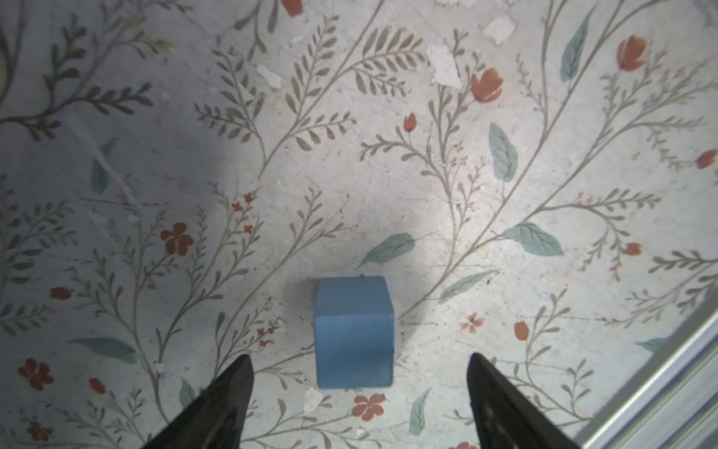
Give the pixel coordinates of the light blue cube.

(354, 330)

